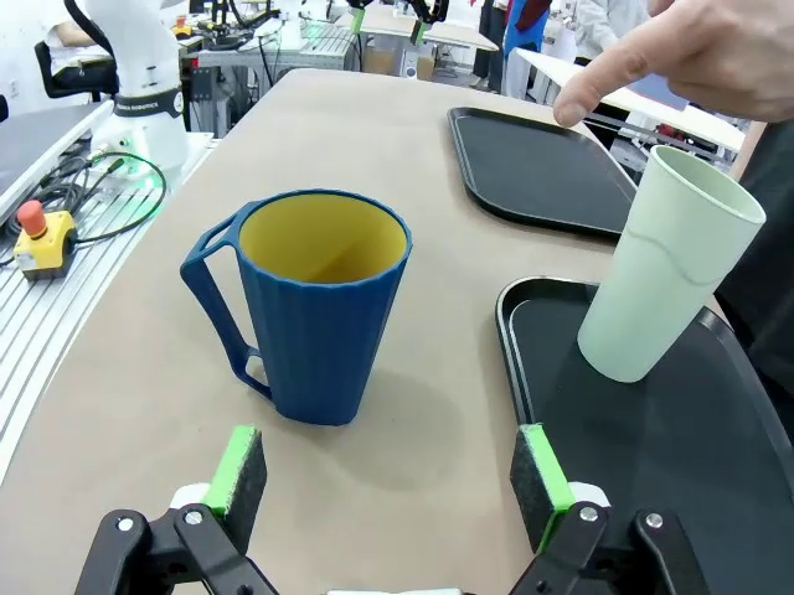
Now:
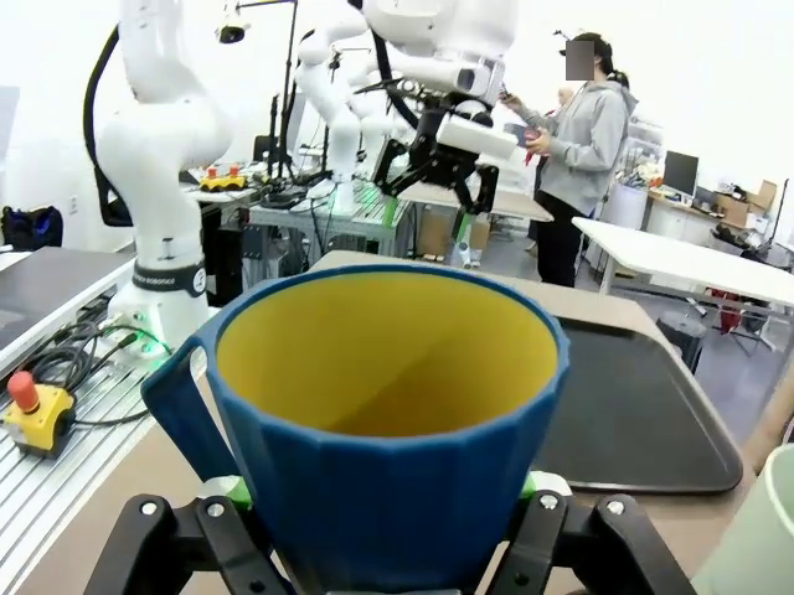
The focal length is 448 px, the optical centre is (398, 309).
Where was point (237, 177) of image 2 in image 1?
[184, 27]
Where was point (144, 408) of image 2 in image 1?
[139, 218]
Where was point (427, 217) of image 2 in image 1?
[370, 54]
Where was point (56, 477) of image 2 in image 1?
[68, 290]
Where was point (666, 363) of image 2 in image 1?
[598, 155]
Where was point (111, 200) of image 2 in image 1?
[55, 72]
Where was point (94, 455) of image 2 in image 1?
[101, 262]
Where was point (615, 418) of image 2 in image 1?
[553, 182]
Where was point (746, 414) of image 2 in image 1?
hidden
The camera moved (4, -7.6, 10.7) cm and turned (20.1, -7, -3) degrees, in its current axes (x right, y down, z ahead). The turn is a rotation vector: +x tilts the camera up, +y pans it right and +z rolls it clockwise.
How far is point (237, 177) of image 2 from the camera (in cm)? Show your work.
In image 1: (184, 27)
Lens distortion: too large to triangulate
Depth ~ 176.5 cm
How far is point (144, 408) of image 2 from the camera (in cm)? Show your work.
In image 1: (139, 218)
Lens distortion: too large to triangulate
Depth ~ 55.4 cm
